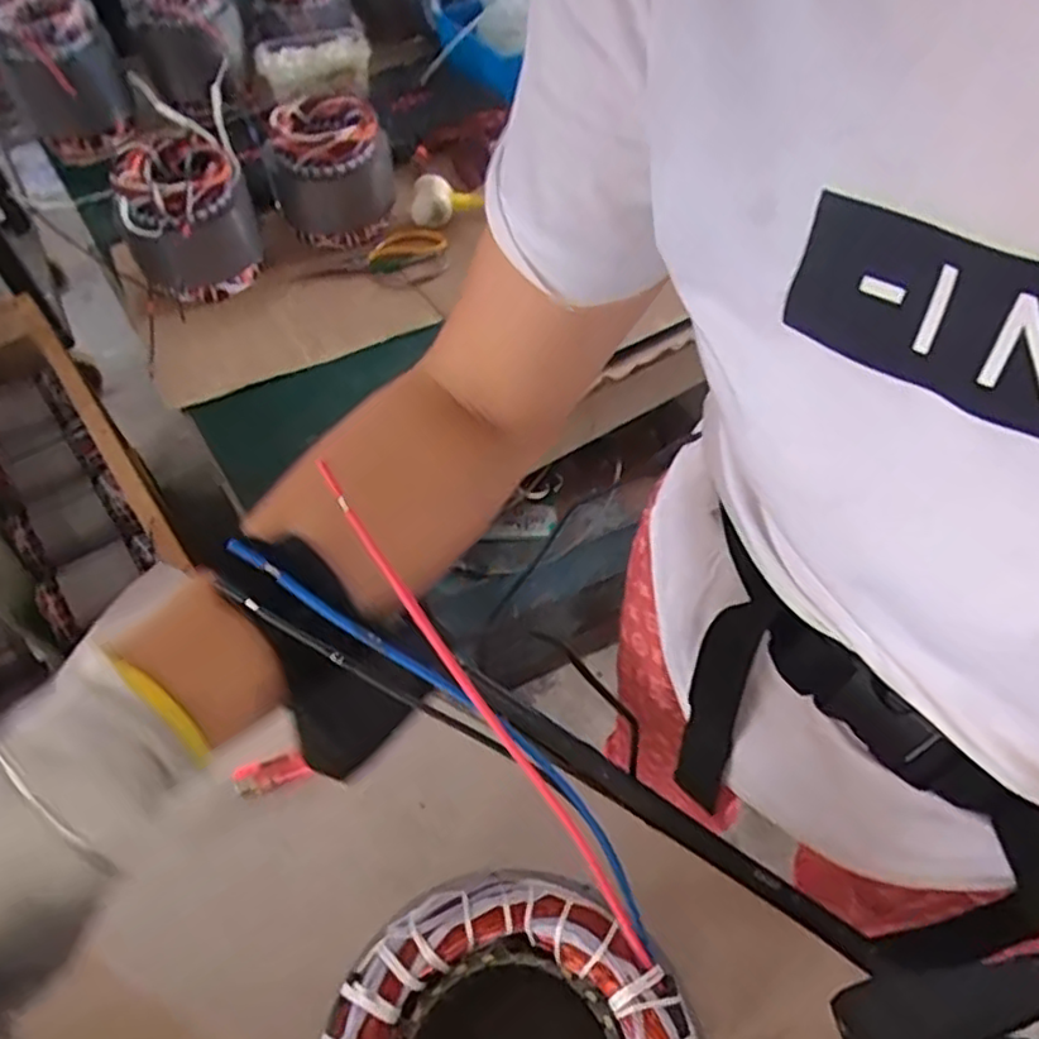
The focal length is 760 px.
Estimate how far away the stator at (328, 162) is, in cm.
96.8
